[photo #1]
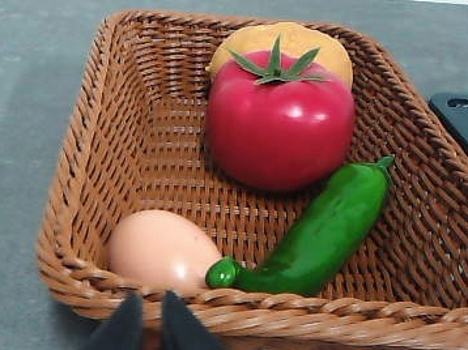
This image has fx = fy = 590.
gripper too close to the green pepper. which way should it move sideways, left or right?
Left
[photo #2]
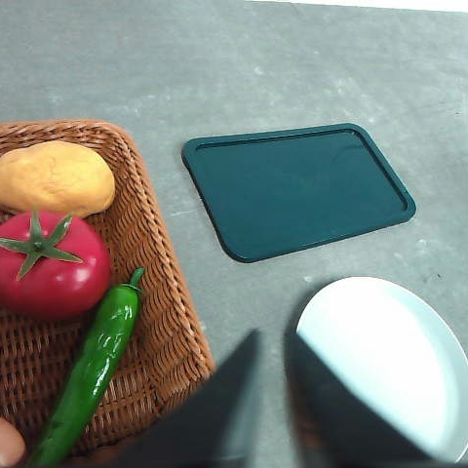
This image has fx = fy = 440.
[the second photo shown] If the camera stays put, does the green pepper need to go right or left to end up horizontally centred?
Right
